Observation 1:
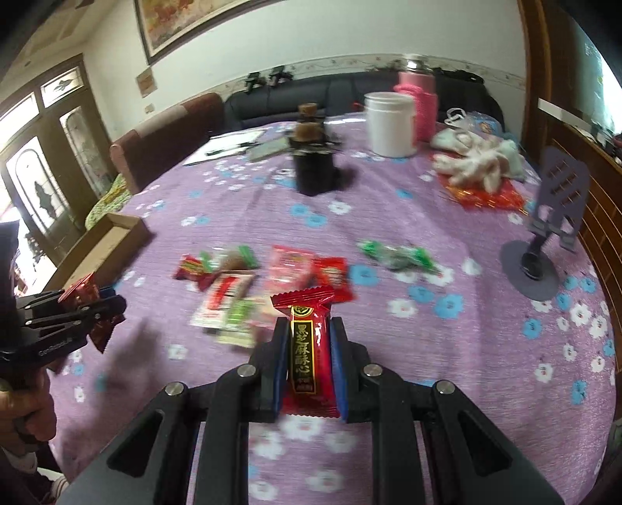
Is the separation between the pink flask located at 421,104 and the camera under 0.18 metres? Nope
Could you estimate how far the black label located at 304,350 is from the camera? About 0.102 metres
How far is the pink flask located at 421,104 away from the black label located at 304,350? About 0.447 metres
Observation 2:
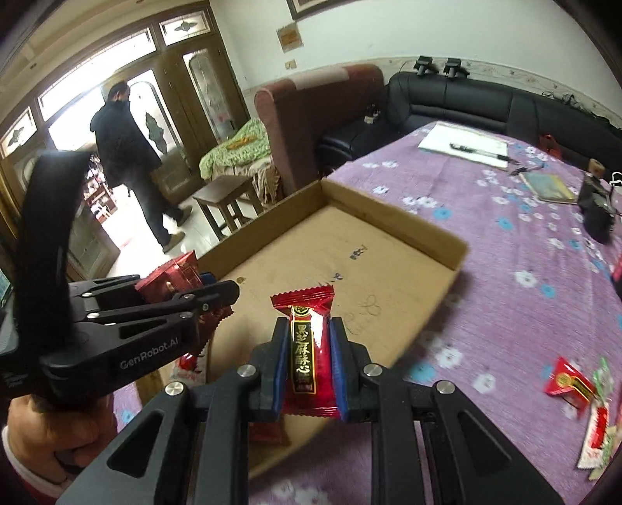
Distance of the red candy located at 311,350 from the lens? About 0.101 metres
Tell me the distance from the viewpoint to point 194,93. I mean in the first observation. About 1.532 metres
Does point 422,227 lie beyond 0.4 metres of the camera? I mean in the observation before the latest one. Nope
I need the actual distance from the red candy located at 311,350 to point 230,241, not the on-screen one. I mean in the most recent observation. About 0.191 metres
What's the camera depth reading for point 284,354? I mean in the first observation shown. About 0.089 metres
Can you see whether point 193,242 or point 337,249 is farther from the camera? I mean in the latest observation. Point 193,242
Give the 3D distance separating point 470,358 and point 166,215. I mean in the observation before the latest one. About 0.463 metres
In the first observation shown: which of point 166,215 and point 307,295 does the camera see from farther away Point 166,215
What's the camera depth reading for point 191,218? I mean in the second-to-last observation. About 0.332 metres
